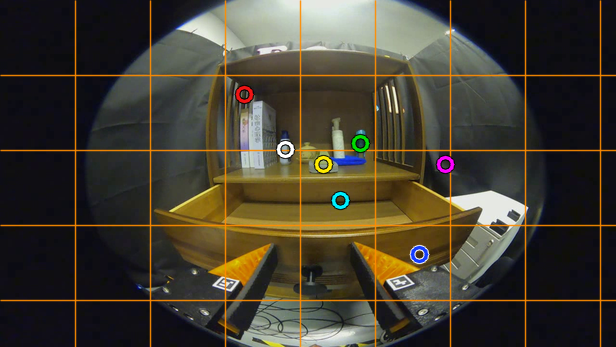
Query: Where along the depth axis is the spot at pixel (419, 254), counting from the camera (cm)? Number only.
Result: 14.8
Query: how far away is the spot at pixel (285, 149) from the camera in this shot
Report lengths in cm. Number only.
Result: 54.4
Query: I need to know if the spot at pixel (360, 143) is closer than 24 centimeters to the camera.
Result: no
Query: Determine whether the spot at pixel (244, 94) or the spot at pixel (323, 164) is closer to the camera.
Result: spot at pixel (323, 164)
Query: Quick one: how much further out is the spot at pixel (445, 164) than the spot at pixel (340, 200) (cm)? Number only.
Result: 35.9
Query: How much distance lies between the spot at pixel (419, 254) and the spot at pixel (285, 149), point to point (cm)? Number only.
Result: 51.9
